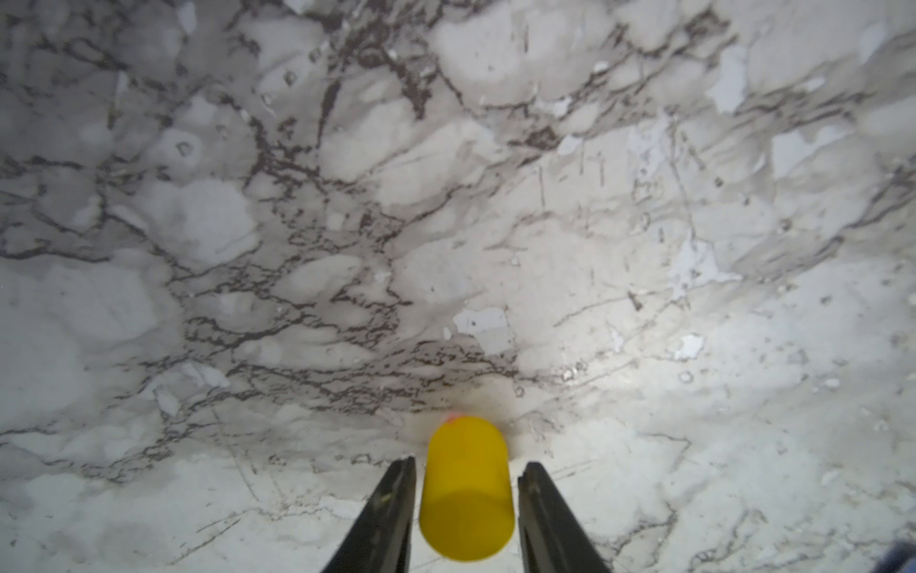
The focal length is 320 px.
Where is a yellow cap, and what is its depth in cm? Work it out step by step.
Position in the image: (465, 504)
Edge pixels: (423, 488), (510, 488)
Span in the image = 510 - 423 = 87 px
Physical span ≈ 2.3 cm
Distance from the camera = focal length × physical span / span in the image = 320 × 2.3 / 87 = 8.5 cm
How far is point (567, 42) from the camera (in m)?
0.075
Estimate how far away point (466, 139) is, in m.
0.081
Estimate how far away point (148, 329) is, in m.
0.099
